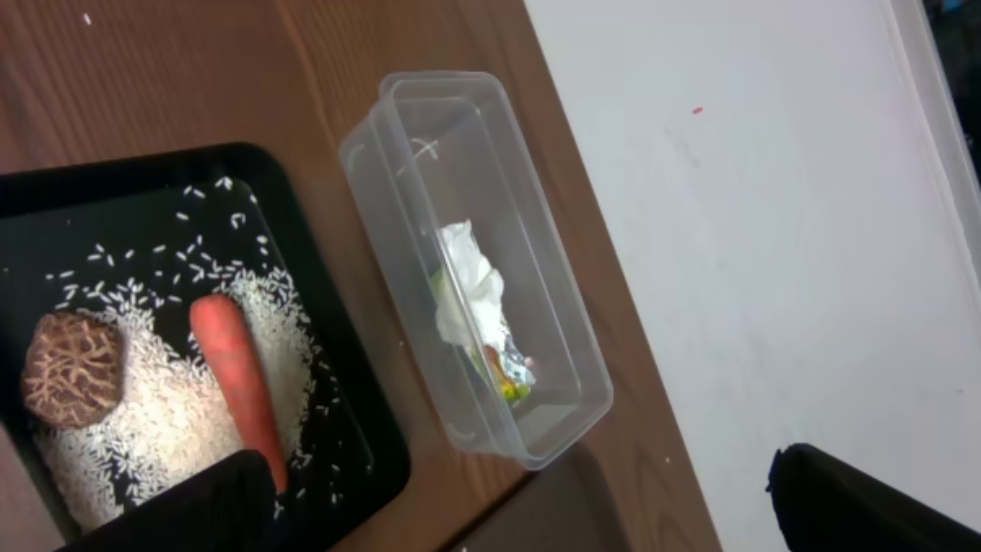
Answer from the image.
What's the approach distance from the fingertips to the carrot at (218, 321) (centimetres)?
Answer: about 22.0 centimeters
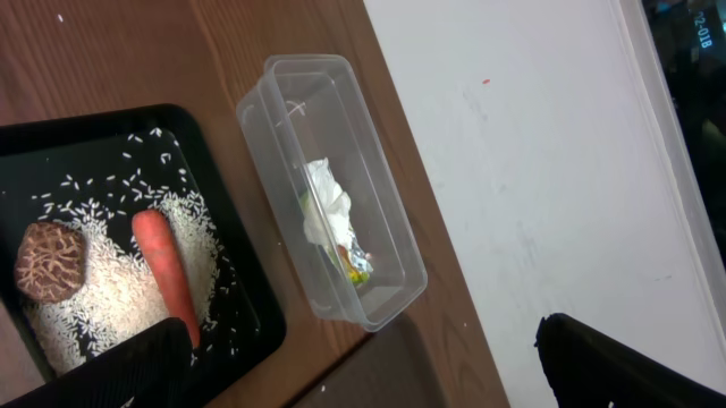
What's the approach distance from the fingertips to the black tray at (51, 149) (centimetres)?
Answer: about 23.5 centimeters
